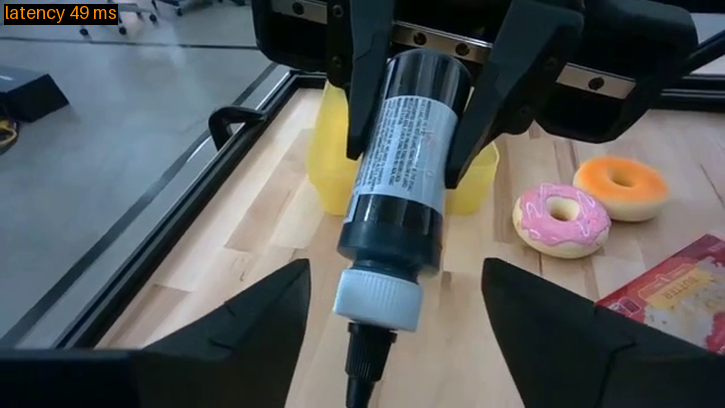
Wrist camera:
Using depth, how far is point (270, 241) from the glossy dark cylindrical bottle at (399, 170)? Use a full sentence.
The segment joining point (270, 241) and the glossy dark cylindrical bottle at (399, 170) has a length of 28.9 centimetres.
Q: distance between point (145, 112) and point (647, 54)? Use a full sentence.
As the crow flies, point (145, 112) to point (647, 54) is 283.8 centimetres.
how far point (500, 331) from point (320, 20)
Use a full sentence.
The segment joining point (500, 331) and point (320, 20) has a length of 16.1 centimetres.
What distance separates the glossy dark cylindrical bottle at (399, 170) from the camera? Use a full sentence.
The distance from the camera to the glossy dark cylindrical bottle at (399, 170) is 11.4 centimetres.
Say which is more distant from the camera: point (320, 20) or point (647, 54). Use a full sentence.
Comparing point (320, 20) with point (647, 54), the object at greater depth is point (320, 20).
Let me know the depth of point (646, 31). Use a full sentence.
Measured from the camera, point (646, 31) is 14.0 centimetres away.
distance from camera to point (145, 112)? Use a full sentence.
Point (145, 112) is at a depth of 243.2 centimetres.
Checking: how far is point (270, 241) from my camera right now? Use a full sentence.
The depth of point (270, 241) is 37.7 centimetres.
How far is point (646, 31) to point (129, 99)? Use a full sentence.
The 3D distance between point (646, 31) and point (129, 99) comes to 309.9 centimetres.
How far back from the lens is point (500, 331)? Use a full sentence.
Point (500, 331) appears at a camera distance of 9.6 centimetres.
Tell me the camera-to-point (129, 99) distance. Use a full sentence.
From the viewpoint of this photo, point (129, 99) is 257.7 centimetres away.
